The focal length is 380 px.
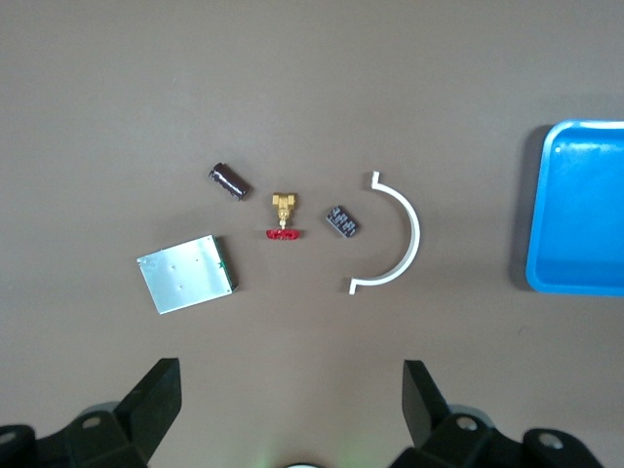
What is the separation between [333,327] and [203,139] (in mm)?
376

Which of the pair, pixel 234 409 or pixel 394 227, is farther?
pixel 234 409

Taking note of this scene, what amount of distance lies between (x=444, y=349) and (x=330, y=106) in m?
0.45

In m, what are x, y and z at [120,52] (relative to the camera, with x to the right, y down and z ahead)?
(-0.302, -0.288, 0.580)

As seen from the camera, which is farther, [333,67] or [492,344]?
[492,344]

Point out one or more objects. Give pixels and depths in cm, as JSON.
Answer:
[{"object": "metal plate", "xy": [186, 272], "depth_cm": 60.0}, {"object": "capacitor", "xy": [230, 182], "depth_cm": 58.8}]

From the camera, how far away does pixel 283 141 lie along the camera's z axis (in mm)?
597

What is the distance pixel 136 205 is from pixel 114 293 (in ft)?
0.53

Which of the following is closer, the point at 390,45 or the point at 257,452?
the point at 390,45

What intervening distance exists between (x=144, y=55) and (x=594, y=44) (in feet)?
2.22

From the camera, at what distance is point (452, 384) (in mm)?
658

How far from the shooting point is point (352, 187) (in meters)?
0.60

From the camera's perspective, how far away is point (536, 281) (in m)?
0.59

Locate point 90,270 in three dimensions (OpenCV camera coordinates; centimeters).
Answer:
(-38.7, 5.6, 64.5)

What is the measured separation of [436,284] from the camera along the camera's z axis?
2.059 ft

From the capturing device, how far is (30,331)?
668 millimetres

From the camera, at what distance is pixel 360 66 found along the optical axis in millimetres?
572

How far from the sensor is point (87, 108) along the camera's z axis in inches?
23.50
